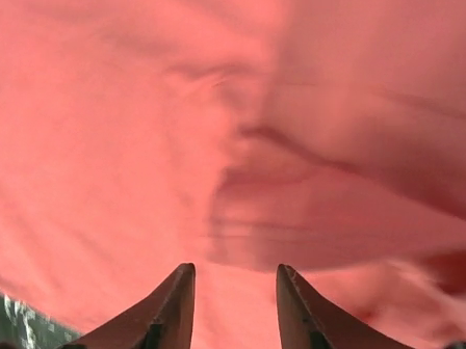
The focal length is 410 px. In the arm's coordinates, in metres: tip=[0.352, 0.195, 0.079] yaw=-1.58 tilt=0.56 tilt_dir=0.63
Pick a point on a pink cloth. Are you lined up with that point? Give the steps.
Pink cloth: pixel (356, 127)
Where the gripper would land: (279, 210)
Error right in the picture ≈ 0.033 m
Error up in the picture ≈ 0.044 m
Picture right, in the arm's axes = (cos(yaw), sin(yaw)) = (cos(-1.58), sin(-1.58)) = (-0.009, -1.000)
Picture up, in the arm's axes = (-sin(yaw), cos(yaw)) = (1.000, -0.009)
Move = error right × picture right + error up × picture up = 0.033 × (-0.009, -1.000) + 0.044 × (1.000, -0.009) = (0.044, -0.033) m
Goal = tip + move = (0.352, 0.195) + (0.044, -0.033) = (0.396, 0.162) m
Distance to move = √(0.044² + (-0.033)²) = 0.055 m
Lined up (within 0.02 m)? 0.055 ≥ 0.02, so no
